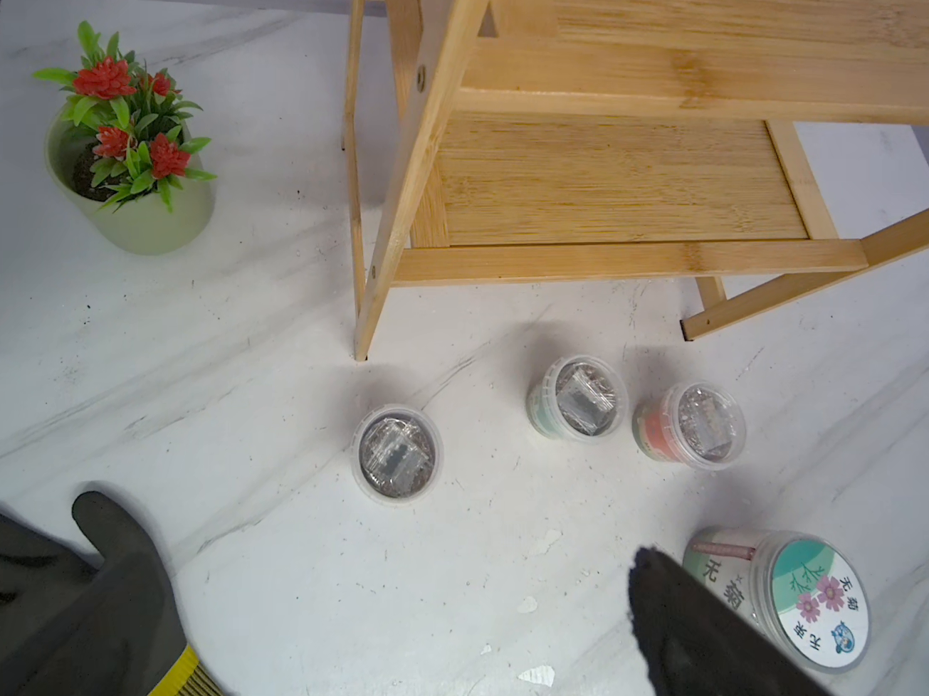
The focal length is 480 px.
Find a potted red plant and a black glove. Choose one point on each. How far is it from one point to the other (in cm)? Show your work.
Potted red plant: pixel (125, 169), depth ≈ 33.6 cm
Black glove: pixel (7, 581), depth ≈ 32.9 cm
Offset across the image ≈ 27.9 cm
Depth offset = 33.6 − 32.9 = 0.7 cm
Total distance = √(offset across the image² + depth offset²) = √(27.9² + 0.7²) = 27.9 cm
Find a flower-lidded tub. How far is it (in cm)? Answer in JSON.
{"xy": [780, 578], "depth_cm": 34.5}
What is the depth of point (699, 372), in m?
0.485
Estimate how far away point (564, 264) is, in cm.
29.4
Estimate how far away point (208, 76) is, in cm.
50.3
